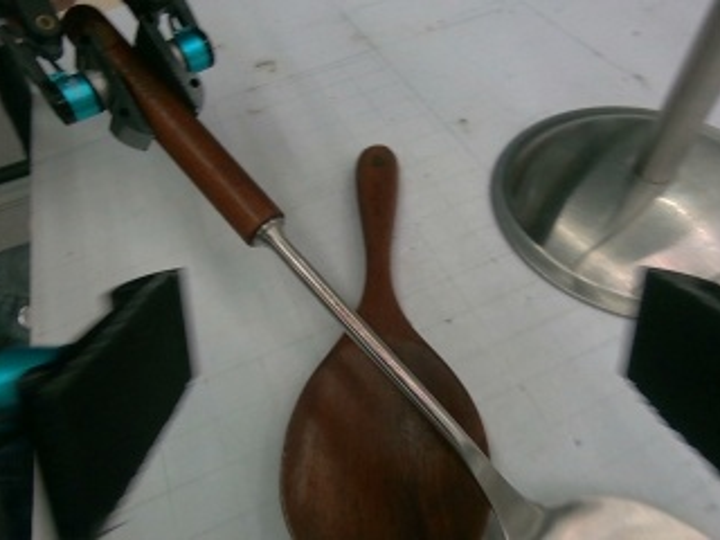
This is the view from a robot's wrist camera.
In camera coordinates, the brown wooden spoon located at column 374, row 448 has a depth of 17.9 centimeters.
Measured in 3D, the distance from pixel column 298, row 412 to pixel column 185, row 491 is 5.2 centimeters.
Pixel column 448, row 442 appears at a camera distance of 17.1 centimeters.
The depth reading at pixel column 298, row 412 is 18.5 centimeters.
